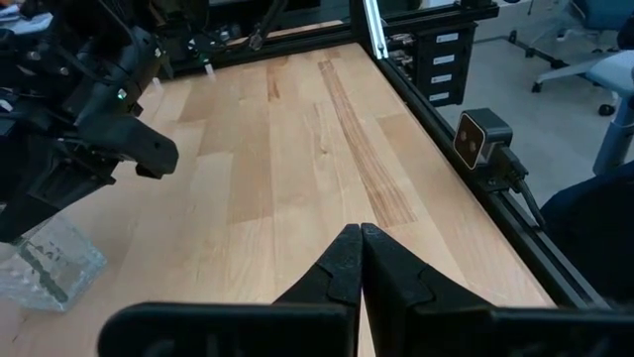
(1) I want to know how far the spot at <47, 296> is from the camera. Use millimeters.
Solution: approx. 251 millimeters
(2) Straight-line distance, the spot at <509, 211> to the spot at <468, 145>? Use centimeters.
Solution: approx. 7.1 centimeters
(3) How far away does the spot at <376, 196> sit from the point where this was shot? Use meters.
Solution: approx. 0.317 meters
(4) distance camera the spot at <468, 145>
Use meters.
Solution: approx. 0.305 meters
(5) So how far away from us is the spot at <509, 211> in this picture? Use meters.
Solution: approx. 0.277 meters
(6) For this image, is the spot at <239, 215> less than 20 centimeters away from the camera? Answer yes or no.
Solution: no
